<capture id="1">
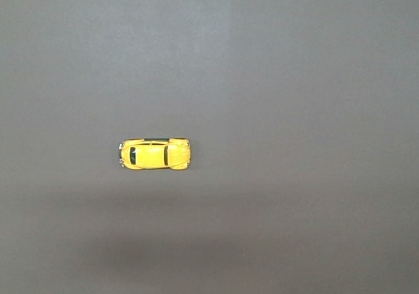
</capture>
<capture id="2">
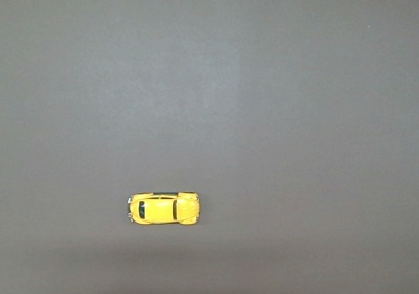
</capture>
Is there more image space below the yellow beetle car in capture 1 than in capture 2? yes
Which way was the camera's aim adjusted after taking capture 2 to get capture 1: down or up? down
